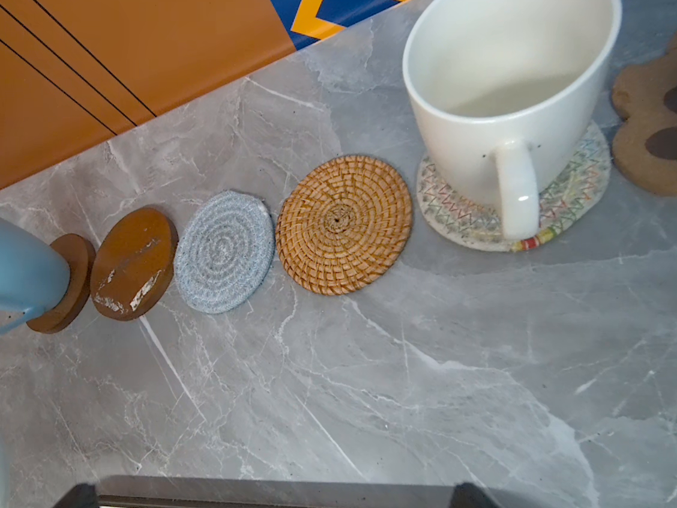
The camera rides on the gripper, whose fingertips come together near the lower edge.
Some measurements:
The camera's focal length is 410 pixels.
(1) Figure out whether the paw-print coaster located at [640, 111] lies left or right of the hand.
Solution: right
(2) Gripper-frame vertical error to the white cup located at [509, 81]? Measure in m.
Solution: up by 0.076 m
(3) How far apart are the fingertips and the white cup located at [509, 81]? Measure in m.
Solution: 0.234 m
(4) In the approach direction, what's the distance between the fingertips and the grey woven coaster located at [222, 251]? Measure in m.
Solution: 0.261 m
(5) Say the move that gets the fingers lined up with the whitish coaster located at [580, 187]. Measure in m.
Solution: right by 0.177 m / up by 0.024 m
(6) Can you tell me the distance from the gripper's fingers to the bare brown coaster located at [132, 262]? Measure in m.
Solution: 0.340 m
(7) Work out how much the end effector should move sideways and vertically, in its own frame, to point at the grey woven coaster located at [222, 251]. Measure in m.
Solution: left by 0.045 m / down by 0.054 m
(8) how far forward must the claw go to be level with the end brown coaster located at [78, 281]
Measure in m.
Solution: 0.322 m
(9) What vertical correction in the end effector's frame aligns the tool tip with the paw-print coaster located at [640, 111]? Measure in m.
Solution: up by 0.061 m
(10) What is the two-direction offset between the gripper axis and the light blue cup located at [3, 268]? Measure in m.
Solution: left by 0.248 m / down by 0.075 m
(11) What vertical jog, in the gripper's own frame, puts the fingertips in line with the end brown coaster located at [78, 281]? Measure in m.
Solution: down by 0.113 m
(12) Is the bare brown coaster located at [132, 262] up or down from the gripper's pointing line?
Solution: down
